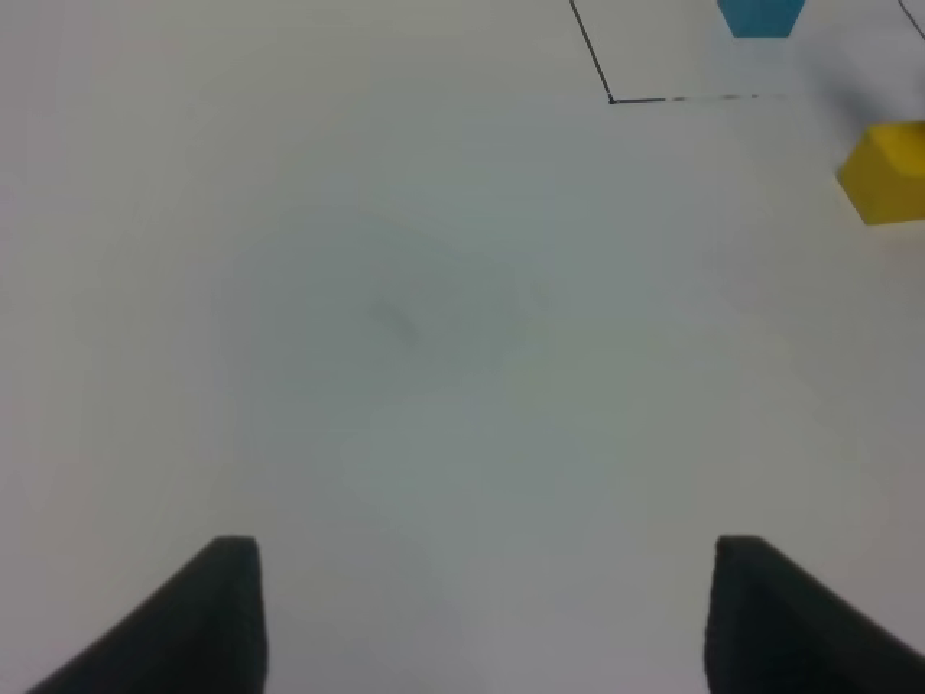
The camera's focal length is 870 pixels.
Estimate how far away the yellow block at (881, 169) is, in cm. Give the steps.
Real span ~ 5.3 cm
Edge pixels: (881, 125), (881, 223)
Span in pixels = 223 - 125 = 98 px
Depth = focal length * real span / span in pixels = 870 * 5.3 / 98 = 47.1 cm
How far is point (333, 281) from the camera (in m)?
0.425
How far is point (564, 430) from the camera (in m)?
0.391
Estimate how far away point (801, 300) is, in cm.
45.2
